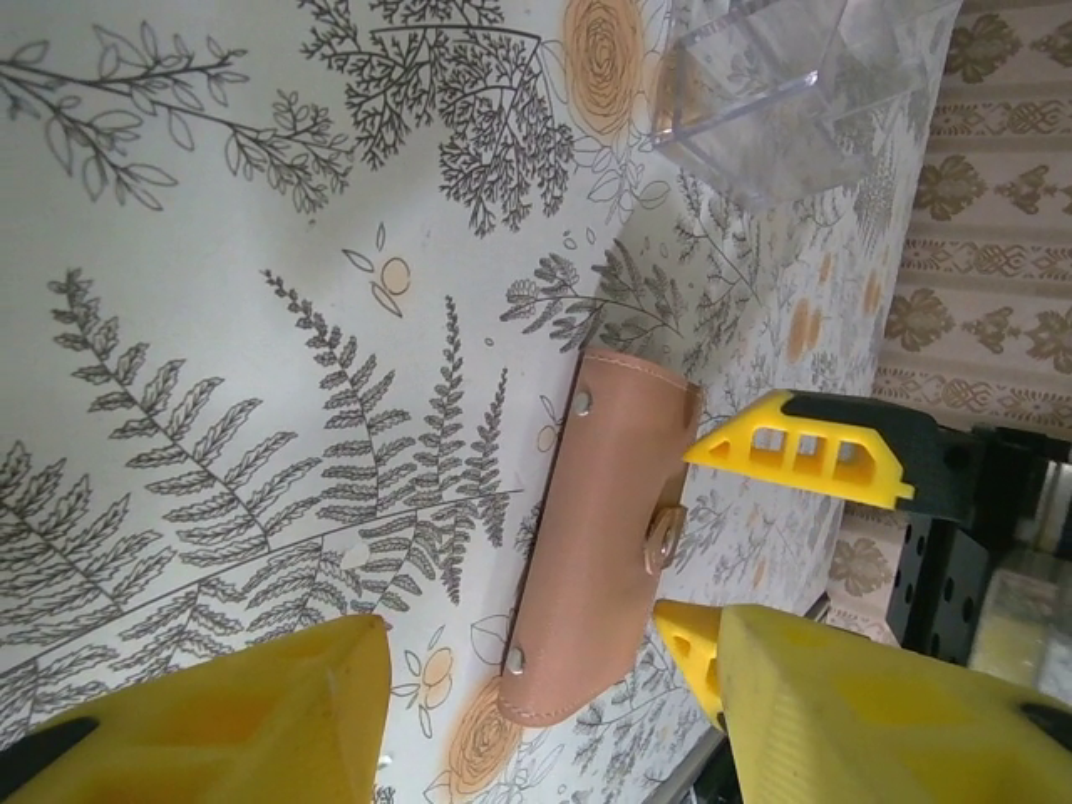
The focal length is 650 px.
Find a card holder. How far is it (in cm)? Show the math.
Position in the image: (595, 535)
Edges: (560, 721), (651, 362)
Size in the image = √((651 − 560)² + (721 − 362)²) = 370 px
Physical size ≈ 10.7 cm
Depth = focal length × physical size ÷ size in the image = 650 × 10.7 ÷ 370 = 18.8 cm
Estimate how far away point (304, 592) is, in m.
0.13
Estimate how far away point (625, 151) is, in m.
0.19
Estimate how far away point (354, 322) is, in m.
0.12
